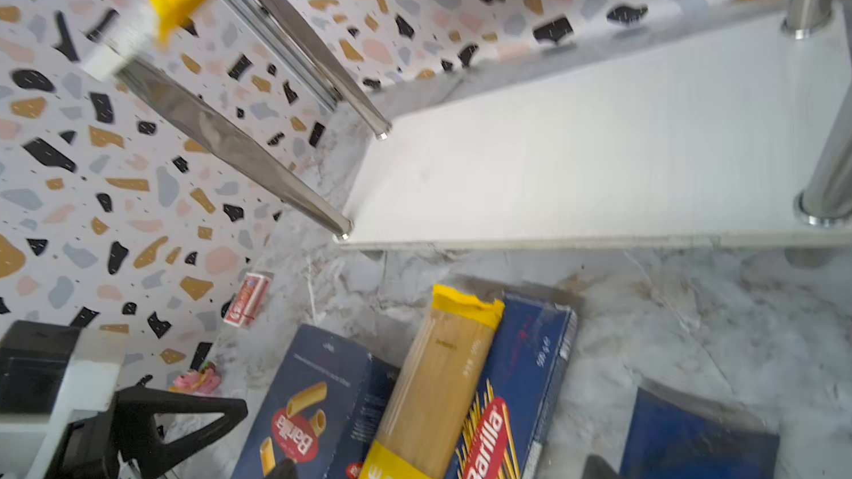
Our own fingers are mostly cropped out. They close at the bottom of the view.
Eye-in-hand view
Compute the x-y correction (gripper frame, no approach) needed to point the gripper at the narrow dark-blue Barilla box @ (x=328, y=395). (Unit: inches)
Left: 4.5 inches, then down: 7.9 inches
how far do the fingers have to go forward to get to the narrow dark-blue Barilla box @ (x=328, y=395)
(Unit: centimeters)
Roughly 22.6 centimeters
